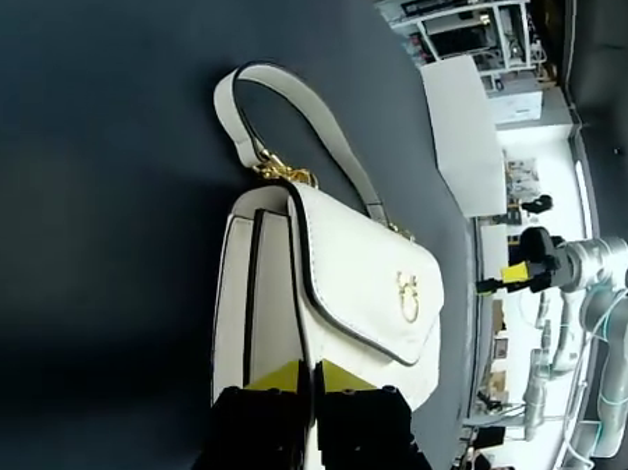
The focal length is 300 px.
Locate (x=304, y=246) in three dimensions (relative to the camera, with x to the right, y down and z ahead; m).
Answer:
(-0.004, 0.004, 0.115)

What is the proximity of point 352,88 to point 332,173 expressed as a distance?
12.6 centimetres

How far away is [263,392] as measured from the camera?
82 mm

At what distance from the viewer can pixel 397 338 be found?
146 mm

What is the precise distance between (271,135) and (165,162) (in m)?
0.080

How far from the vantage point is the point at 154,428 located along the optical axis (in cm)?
9.6

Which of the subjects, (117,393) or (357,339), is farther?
(357,339)

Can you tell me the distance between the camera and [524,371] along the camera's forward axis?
3.490 m

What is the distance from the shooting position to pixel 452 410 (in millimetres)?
608

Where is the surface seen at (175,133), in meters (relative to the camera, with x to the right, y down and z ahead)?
(-0.067, -0.051, 0.126)

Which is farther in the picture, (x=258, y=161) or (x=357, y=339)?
(x=258, y=161)

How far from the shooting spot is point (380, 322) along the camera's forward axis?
13.7cm

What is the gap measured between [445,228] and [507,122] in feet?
16.818

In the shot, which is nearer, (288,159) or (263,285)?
(263,285)

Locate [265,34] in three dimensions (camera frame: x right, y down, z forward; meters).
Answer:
(-0.036, -0.155, 0.186)

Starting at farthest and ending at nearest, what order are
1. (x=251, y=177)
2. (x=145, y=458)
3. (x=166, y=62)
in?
(x=251, y=177) > (x=166, y=62) > (x=145, y=458)

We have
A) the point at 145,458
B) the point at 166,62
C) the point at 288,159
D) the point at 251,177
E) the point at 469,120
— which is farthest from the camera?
the point at 469,120

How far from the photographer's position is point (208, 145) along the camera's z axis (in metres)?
0.143

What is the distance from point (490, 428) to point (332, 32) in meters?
2.403

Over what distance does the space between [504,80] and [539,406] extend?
416.2cm

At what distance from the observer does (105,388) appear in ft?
0.275

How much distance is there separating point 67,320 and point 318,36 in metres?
0.305

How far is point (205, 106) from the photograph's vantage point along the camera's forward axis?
0.142 m
